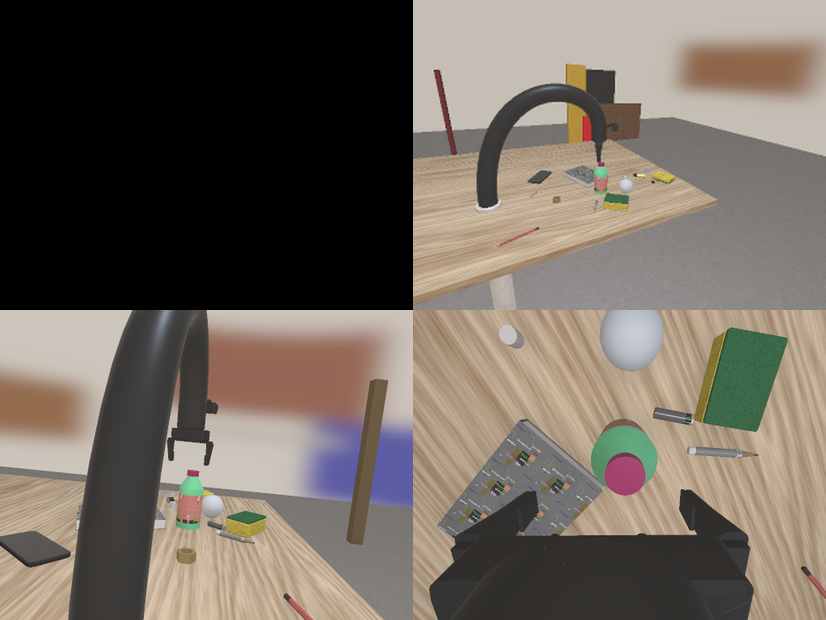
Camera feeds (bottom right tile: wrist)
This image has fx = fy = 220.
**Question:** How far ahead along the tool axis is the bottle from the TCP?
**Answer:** 19 millimetres

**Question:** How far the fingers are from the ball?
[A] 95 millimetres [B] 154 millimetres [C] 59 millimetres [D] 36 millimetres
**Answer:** B

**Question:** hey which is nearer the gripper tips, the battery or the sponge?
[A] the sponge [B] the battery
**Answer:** B

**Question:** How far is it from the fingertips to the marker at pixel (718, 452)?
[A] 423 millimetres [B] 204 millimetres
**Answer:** B

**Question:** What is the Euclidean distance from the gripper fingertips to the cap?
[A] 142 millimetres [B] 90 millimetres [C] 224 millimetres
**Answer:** C

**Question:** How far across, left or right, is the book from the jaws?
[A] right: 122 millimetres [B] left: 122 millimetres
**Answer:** B

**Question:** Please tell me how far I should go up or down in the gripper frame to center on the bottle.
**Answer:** up: 18 millimetres

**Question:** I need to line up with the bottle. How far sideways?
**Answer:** right: 10 millimetres

